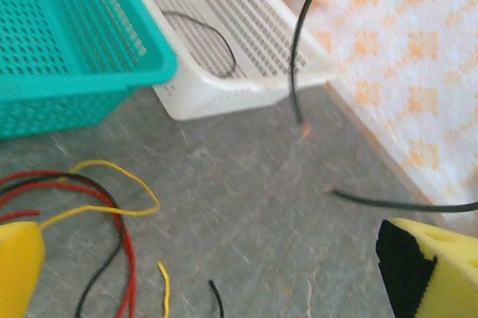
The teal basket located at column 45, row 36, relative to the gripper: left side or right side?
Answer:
left
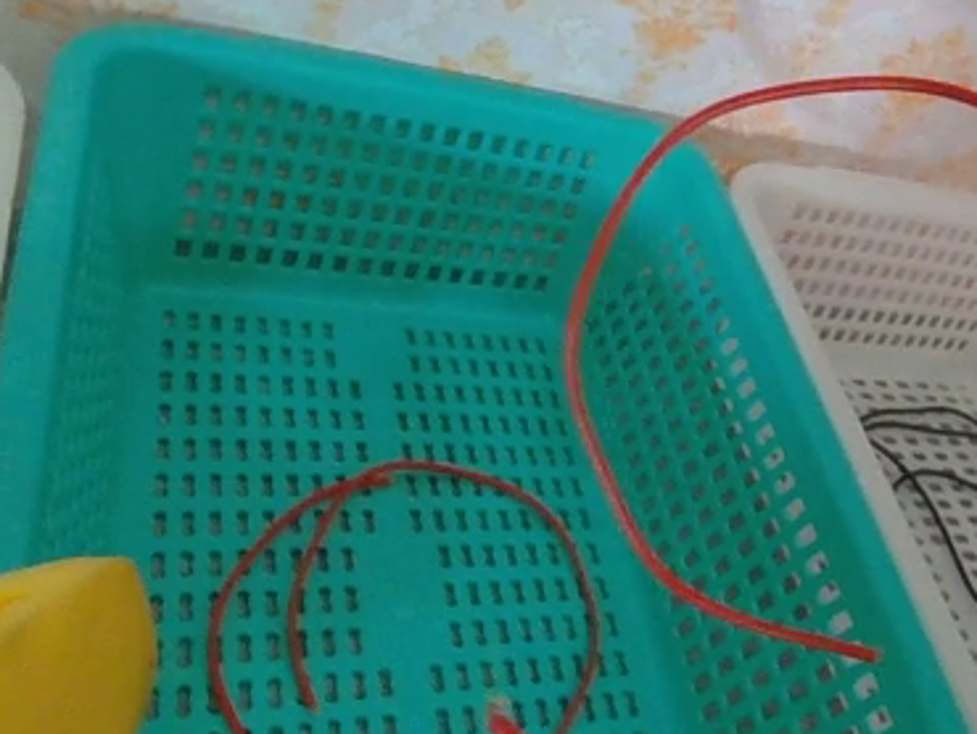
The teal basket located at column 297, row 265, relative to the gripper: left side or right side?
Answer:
left
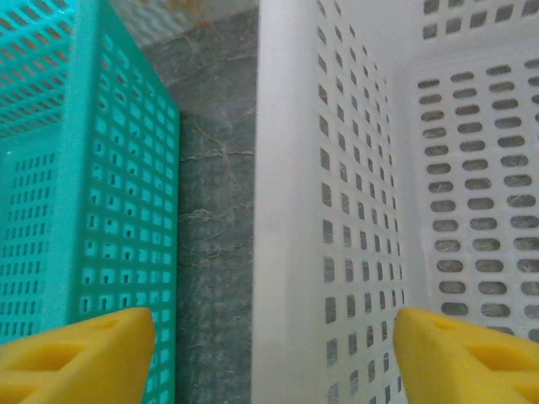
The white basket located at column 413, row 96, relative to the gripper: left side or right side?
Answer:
right
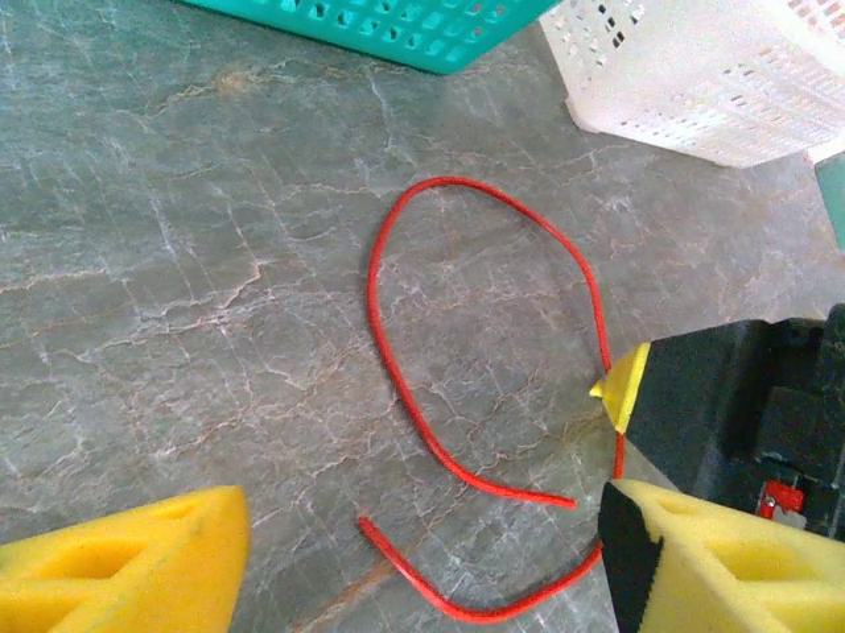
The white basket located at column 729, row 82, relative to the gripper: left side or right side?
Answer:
right
